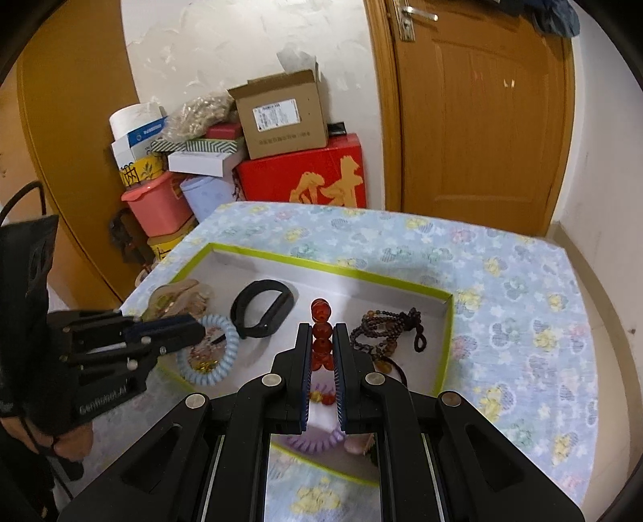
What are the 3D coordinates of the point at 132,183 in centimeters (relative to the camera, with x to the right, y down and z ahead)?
(-65.2, -30.0, 63.8)

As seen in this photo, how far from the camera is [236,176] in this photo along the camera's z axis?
73.3 centimetres

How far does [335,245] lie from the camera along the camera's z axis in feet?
0.963

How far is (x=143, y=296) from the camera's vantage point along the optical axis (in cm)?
28.9

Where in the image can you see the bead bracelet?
[321,333]

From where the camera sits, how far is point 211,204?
2.328 feet

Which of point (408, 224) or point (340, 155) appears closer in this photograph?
point (408, 224)

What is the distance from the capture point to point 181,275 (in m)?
0.259

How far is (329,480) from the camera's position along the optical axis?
0.397 ft

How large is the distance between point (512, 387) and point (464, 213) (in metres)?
0.953

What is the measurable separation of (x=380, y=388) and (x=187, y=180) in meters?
0.830

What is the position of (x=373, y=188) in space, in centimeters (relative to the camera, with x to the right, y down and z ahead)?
(20.8, -31.6, 91.9)

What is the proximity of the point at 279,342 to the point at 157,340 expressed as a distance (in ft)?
0.348

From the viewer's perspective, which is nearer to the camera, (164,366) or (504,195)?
(164,366)

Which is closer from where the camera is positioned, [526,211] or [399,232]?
[399,232]

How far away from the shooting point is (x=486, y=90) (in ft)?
1.754

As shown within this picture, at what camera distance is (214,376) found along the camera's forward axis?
0.146m

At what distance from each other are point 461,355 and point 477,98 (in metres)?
0.877
